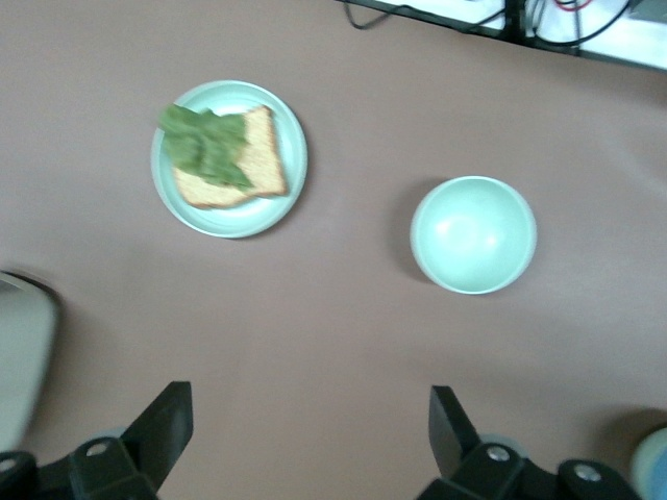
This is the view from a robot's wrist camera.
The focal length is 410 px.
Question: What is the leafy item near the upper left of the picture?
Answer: A green lettuce leaf

Question: Tell me the distance from the camera to the spot at (474, 234). In cm, please.
Answer: 50.3

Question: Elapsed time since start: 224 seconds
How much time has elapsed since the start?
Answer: 224 seconds have elapsed since the start.

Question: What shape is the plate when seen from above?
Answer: The plate is round.

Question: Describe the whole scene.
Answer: A mint-green plate holding a slice of bread and a leafy green sits on a plain brownish-grey surface, with an empty bowl to its right. Two black gripper fingers reach in from the bottom edge, and some cables are visible at the top right. Parts of other objects show at the left edge and the lower right corner.

